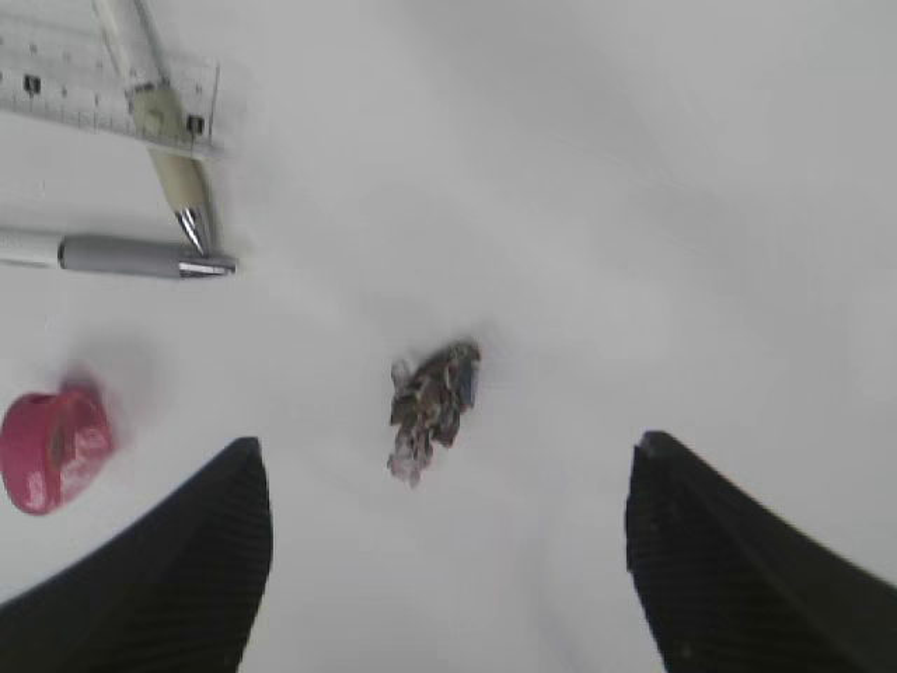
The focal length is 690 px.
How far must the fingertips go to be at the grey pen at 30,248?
about 7.3 inches

